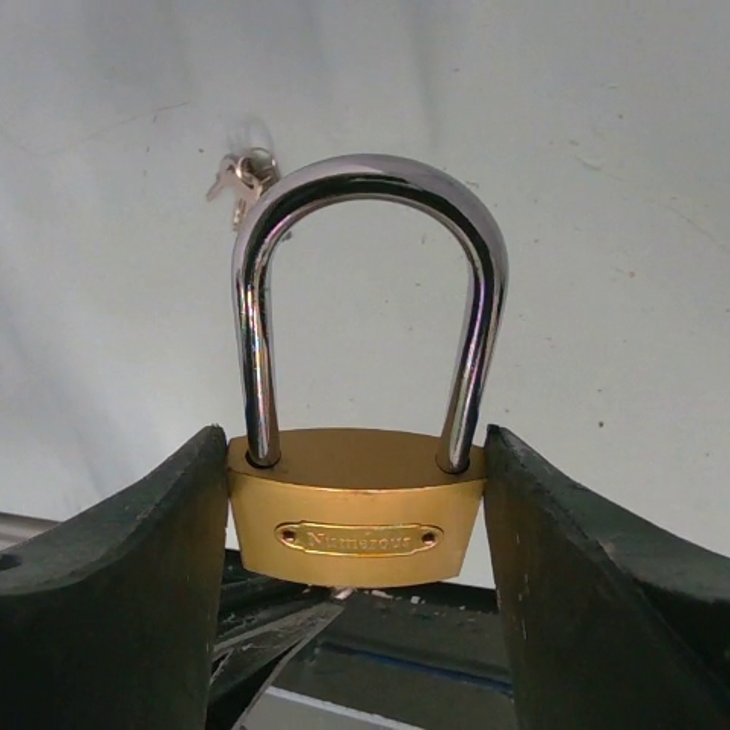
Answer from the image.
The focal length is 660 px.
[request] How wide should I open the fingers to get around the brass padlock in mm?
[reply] 49 mm
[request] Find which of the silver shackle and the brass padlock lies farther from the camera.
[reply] the brass padlock
